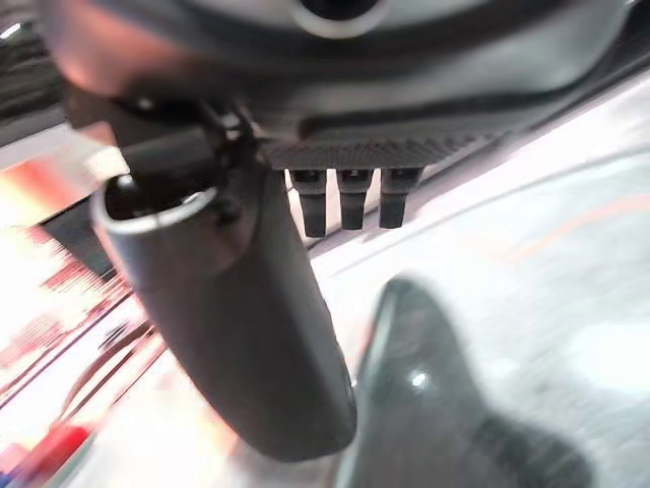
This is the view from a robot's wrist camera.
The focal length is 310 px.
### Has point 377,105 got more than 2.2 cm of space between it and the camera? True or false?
True.

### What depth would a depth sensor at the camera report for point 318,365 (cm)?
Roughly 7.4 cm.

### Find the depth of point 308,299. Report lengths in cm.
Roughly 7.0 cm.

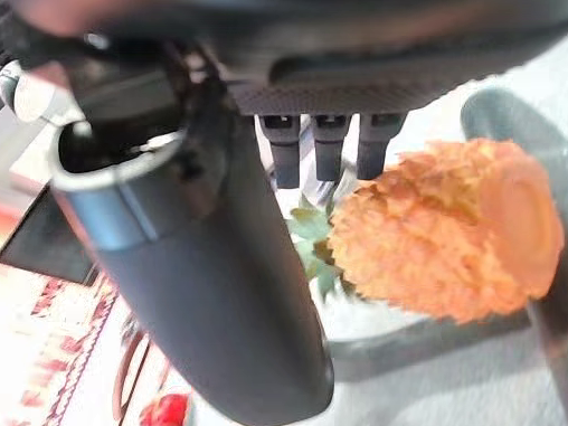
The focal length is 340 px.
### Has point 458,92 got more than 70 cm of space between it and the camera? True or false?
False.

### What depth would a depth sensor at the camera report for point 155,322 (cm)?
Roughly 6.5 cm.

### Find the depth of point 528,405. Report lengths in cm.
Roughly 16.2 cm.

